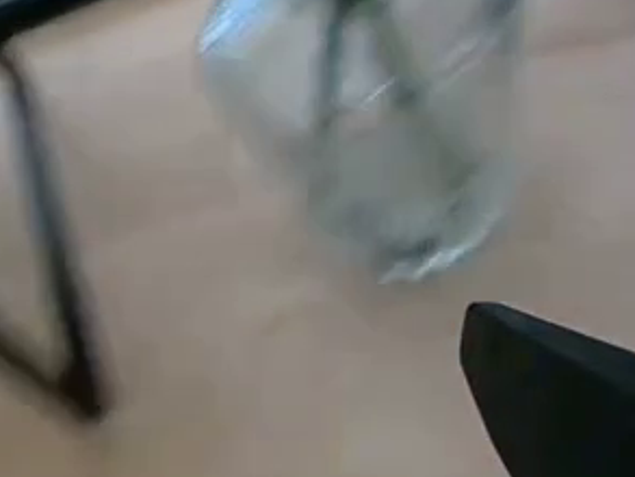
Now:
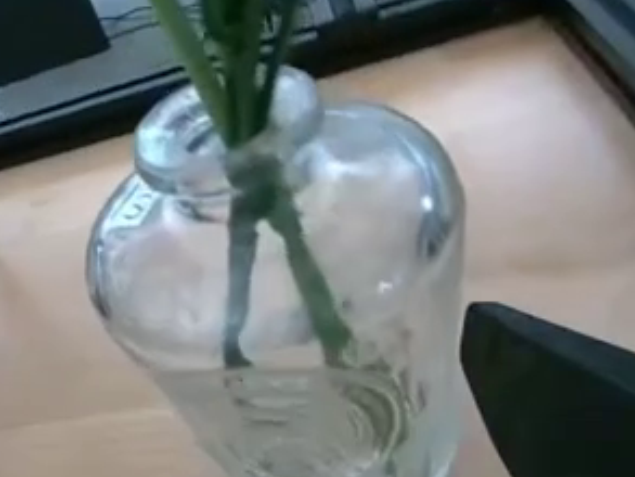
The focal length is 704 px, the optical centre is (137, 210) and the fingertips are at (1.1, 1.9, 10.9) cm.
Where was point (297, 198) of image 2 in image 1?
out of view
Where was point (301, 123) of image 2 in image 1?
out of view
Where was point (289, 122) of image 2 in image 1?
out of view
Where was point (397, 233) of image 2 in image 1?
[473, 3]
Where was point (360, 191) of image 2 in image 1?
out of view
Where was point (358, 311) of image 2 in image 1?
[436, 72]
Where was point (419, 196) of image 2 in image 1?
out of view
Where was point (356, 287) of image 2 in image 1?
[435, 52]
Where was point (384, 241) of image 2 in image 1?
[461, 12]
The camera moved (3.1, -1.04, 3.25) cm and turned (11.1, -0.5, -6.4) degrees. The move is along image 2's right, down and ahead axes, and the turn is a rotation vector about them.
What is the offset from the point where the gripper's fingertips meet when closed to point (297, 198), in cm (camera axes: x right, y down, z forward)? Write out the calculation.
In image 1: out of view, so can't triangulate
Estimated depth ≈ 12.6 cm
Right of the camera = (x - centre x) * depth / focal length = (297 - 137) * 12.6 / 704 = 2.9 cm
Down from the camera = (y - centre y) * depth / focal length = (198 - 210) * 12.6 / 704 = -0.2 cm
From the fingertips = (right, down, depth) - fingertips = (2.9, -0.2, 12.6) - (1.1, 1.9, 10.9) = (1.8, -2.1, 1.7) cm
Between the fingers? no
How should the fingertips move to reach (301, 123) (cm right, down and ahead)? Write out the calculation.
In image 1: out of view, so can't triangulate
Estimated depth ≈ 12.2 cm
Right of the camera = (x - centre x) * depth / focal length = (301 - 137) * 12.2 / 704 = 2.8 cm
Down from the camera = (y - centre y) * depth / focal length = (123 - 210) * 12.2 / 704 = -1.5 cm
From the fingertips = (right, down, depth) - fingertips = (2.8, -1.5, 12.2) - (1.1, 1.9, 10.9) = (1.7, -3.4, 1.3) cm
Between the fingers? no
